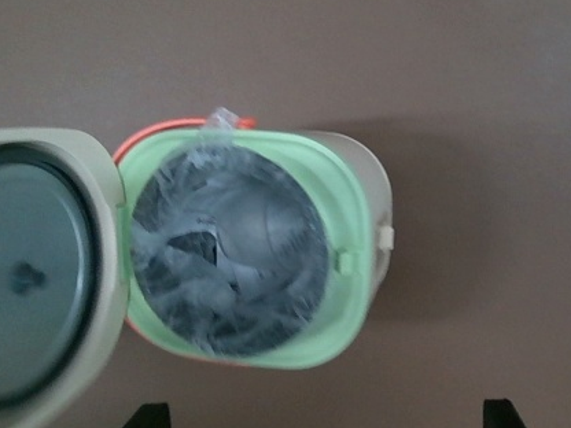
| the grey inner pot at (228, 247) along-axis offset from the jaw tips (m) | 0.161 |
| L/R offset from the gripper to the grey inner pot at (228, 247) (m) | 0.072 left |
